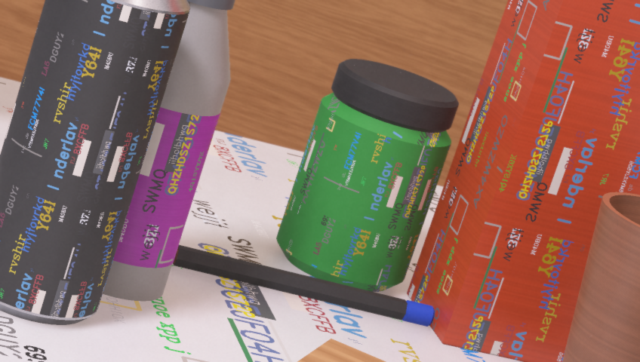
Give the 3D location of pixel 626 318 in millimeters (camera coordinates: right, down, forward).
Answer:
(123, 55, 888)

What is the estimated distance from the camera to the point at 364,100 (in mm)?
985

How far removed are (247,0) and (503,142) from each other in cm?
273.0

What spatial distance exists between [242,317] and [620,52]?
19.8cm

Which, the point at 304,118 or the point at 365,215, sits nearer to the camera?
the point at 365,215

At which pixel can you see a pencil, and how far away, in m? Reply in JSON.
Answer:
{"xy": [303, 286], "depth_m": 0.970}

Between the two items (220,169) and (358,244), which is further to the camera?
(220,169)

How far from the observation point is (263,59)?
3.685 m

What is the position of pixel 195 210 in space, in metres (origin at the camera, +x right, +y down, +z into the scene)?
(-0.059, 0.014, 1.051)

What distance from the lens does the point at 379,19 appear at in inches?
143.44

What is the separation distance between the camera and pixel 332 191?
3.261 ft

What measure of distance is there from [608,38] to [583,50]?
12 millimetres

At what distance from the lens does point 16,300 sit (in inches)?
32.87

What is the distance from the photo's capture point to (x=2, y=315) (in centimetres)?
83.8

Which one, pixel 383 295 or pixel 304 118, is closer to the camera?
pixel 383 295

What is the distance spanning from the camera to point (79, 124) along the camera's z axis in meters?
0.817

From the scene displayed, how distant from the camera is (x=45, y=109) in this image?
81.9 centimetres

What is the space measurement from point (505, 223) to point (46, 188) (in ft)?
0.752
